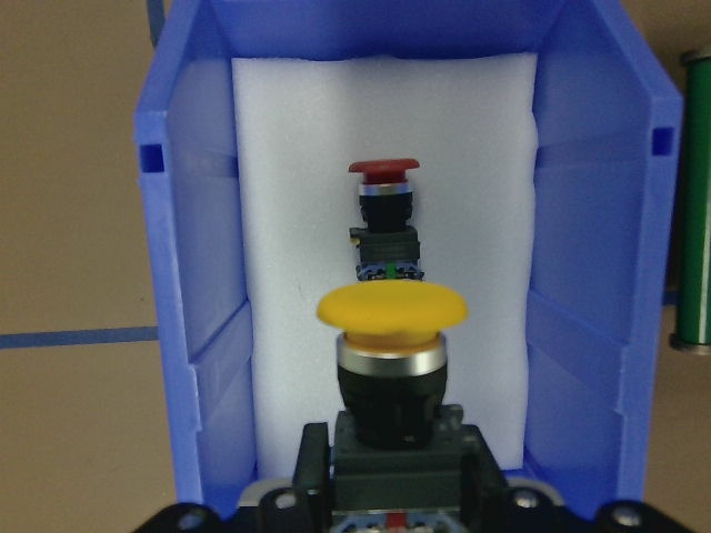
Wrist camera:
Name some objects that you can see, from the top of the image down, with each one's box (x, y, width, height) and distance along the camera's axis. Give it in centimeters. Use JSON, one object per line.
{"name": "blue plastic bin", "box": [136, 0, 545, 515], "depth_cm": 23.1}
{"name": "white foam sheet", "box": [233, 54, 304, 423], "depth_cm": 30.4}
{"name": "red push button", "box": [349, 158, 71, 26], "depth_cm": 28.3}

